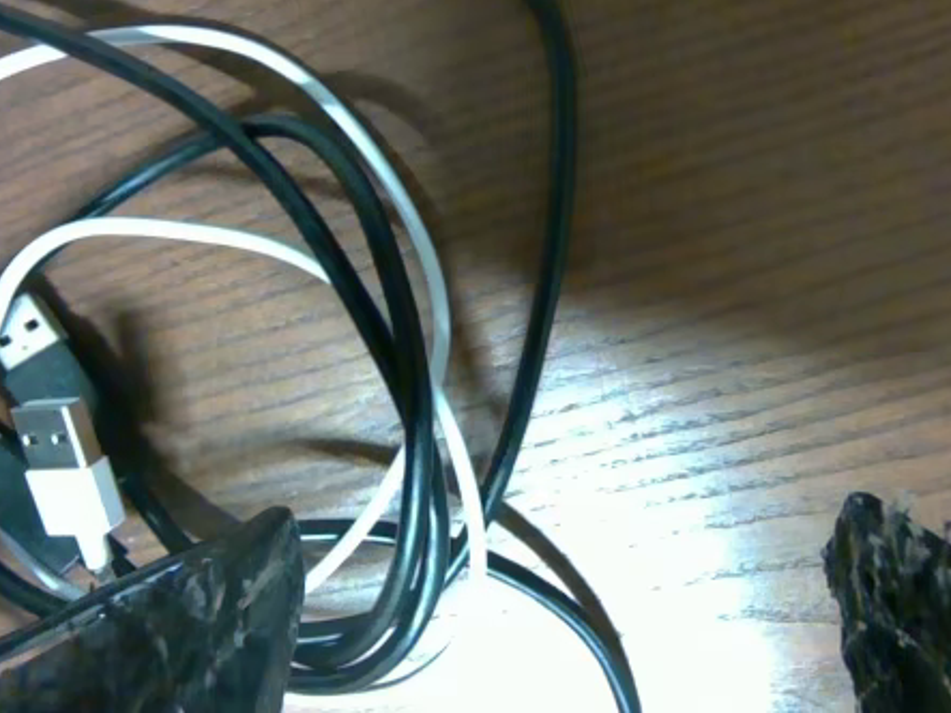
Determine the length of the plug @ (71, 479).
That's around 3.7 cm.
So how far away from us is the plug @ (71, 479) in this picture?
It's roughly 13.3 cm from the lens.
